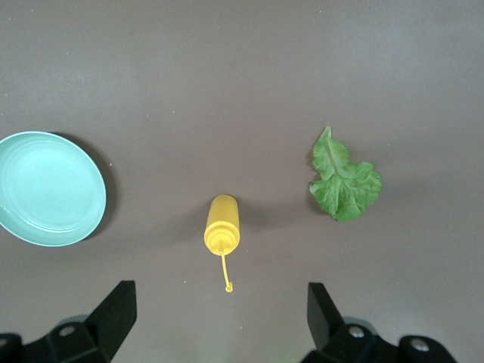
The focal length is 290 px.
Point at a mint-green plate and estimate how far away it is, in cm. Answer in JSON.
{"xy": [53, 189], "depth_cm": 49.9}
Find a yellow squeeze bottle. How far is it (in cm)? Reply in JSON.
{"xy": [222, 231], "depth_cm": 37.7}
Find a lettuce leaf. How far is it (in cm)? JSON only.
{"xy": [349, 187], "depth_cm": 51.3}
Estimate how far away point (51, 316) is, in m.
0.570
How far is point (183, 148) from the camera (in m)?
0.496
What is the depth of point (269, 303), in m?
0.580
